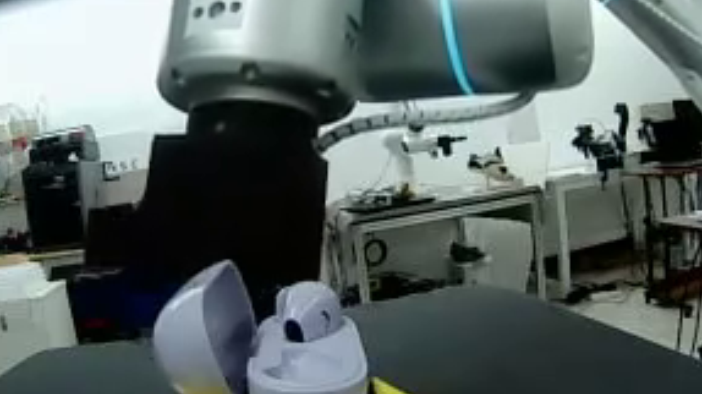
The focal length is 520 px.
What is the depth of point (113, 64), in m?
3.064
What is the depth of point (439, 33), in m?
0.252
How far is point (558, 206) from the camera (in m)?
2.767
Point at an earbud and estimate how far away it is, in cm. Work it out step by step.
Location: (306, 307)
Edges: (277, 312), (341, 312)
Size in the image = 341 - 277 = 64 px
True size ~ 1.5 cm
Depth = focal length * true size / size in the image = 520 * 1.5 / 64 = 12.2 cm
